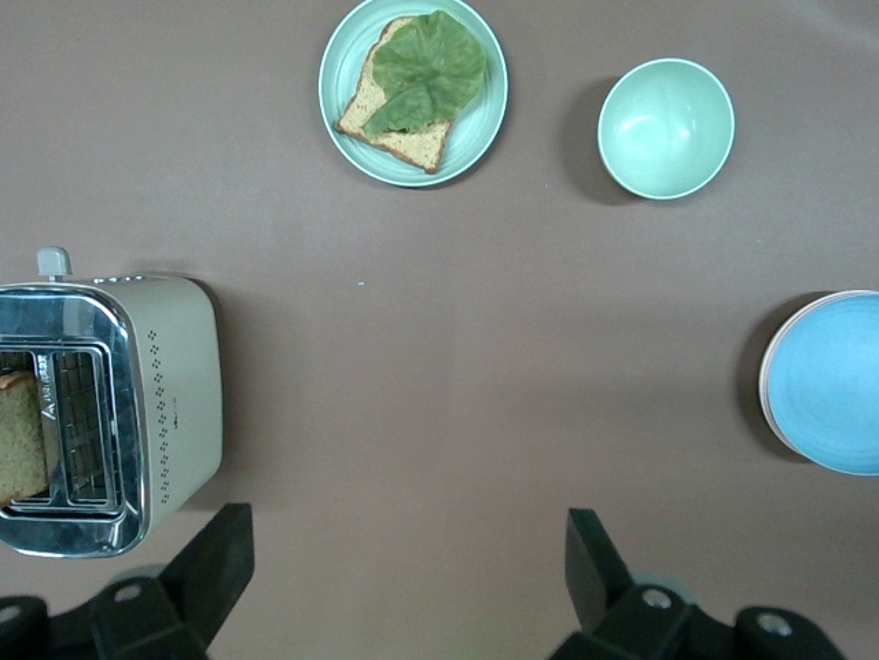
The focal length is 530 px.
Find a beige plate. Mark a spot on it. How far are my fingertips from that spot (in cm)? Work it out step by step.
Where the fingertips would meet: at (410, 537), depth ≈ 16.4 cm
Beige plate: at (764, 392), depth ≈ 59.0 cm
Forward = object depth - fingertip depth = 59.0 - 16.4 = 42.6 cm
Right of the fingertips ≈ 36.8 cm
Down from the fingertips ≈ 0.1 cm
Straight-line distance = sqrt(forward^2 + right^2 + down^2) = sqrt(42.6^2 + 36.8^2 + 0.1^2) = 56.3 cm
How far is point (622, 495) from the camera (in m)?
0.642
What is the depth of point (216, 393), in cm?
60.2
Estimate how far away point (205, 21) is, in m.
0.573
